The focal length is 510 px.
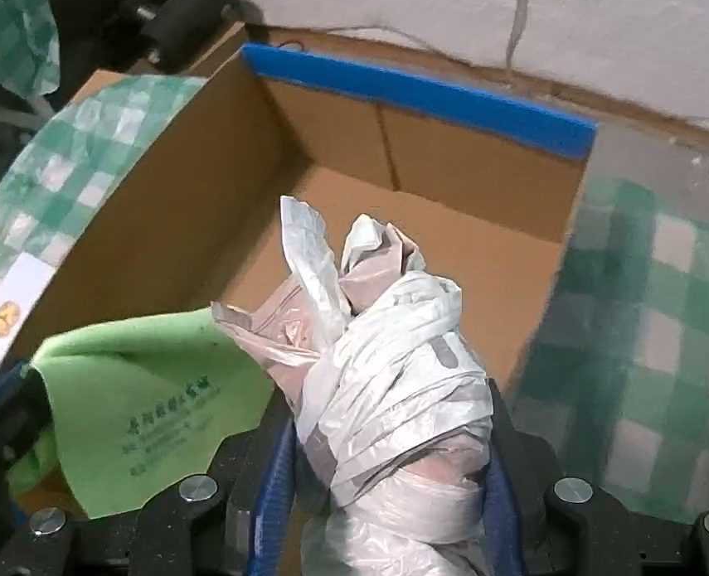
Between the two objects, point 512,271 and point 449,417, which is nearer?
point 449,417

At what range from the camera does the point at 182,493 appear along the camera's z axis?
0.252 feet

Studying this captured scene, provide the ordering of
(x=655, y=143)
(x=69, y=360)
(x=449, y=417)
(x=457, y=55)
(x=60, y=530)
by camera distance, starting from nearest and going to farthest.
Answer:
(x=60, y=530), (x=449, y=417), (x=69, y=360), (x=655, y=143), (x=457, y=55)

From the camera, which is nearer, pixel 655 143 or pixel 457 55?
pixel 655 143

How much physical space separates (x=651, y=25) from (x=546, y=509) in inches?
32.26

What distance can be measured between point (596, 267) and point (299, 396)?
0.249 meters

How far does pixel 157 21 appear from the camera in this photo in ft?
2.792

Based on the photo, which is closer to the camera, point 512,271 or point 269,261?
point 512,271

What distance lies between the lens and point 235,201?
354 millimetres

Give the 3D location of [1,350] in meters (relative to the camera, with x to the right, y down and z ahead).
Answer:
(-0.301, 0.056, 0.359)

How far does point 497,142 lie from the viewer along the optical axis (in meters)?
0.257

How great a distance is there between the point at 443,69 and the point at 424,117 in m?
0.733

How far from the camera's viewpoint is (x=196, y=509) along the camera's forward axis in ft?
0.242

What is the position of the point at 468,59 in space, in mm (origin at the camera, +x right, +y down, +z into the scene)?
(211, -432, 884)

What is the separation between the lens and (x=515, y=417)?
0.267 meters

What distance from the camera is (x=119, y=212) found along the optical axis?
10.58 inches

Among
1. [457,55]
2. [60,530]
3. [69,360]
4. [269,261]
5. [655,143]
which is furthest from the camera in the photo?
[457,55]

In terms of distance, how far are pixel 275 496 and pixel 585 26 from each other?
2.793 ft

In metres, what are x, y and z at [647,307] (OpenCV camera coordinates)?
(0.171, 0.013, 0.266)

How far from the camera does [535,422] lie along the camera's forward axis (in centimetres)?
26.2

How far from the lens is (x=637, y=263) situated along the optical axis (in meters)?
0.280

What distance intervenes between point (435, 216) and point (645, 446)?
19.8 centimetres

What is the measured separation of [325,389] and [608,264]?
0.252 meters
